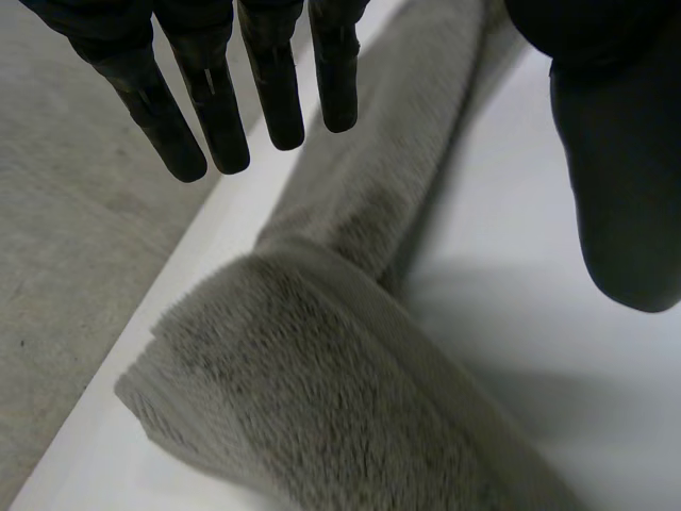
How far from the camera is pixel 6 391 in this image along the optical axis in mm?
532

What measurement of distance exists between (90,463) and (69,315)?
25.9 centimetres

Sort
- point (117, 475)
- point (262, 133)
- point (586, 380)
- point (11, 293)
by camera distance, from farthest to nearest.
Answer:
point (262, 133) > point (11, 293) > point (117, 475) > point (586, 380)

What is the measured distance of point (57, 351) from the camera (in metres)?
0.573

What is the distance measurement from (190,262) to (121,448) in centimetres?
27.0

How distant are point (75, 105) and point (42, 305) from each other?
0.301m

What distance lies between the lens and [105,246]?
631 millimetres

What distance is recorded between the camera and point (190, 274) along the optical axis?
556 mm

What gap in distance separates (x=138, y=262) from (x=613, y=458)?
2.198 ft

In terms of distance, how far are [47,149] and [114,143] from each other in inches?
3.64

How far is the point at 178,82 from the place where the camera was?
73.9 centimetres

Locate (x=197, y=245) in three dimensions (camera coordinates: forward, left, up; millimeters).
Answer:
(619, 214, 20)

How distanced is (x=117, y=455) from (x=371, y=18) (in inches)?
26.86

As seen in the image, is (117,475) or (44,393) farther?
(44,393)

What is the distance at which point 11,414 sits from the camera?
0.531m

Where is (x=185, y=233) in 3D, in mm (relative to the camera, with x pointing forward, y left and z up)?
(713, 267, 43)

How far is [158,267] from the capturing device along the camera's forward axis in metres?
0.678

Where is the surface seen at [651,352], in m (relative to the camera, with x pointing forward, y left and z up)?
(0.146, -0.109, -0.033)

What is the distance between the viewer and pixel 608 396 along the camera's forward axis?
145mm

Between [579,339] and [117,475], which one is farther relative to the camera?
[117,475]

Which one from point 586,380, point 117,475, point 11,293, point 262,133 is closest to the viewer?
point 586,380

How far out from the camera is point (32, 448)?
541 mm

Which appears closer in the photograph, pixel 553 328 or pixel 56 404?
pixel 553 328
